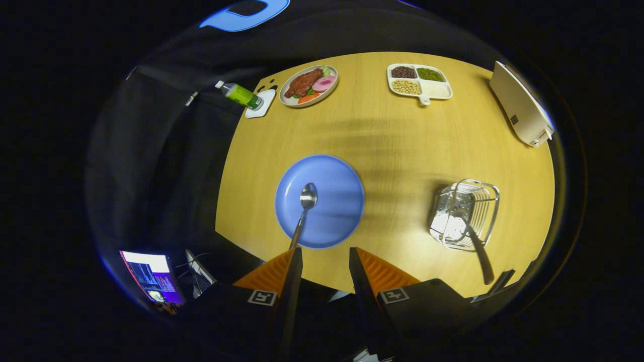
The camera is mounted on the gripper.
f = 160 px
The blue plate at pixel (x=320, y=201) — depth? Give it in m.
0.336
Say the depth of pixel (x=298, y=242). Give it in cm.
31.9
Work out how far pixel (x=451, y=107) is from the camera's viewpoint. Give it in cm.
23.9
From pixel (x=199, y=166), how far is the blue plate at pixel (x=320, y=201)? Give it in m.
0.843
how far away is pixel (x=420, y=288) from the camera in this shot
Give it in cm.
6.3
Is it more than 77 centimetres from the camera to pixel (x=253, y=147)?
No.
